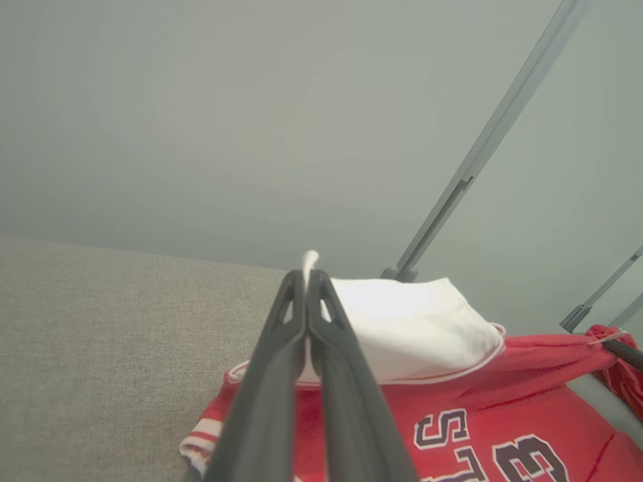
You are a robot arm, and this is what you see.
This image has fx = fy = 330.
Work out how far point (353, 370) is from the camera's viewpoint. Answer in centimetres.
6.8 cm
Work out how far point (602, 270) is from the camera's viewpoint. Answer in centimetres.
109.0 cm
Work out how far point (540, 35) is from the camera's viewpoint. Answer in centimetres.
62.2 cm
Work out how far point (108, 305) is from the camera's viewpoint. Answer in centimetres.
22.8 cm
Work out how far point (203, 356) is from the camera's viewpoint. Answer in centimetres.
22.2 cm
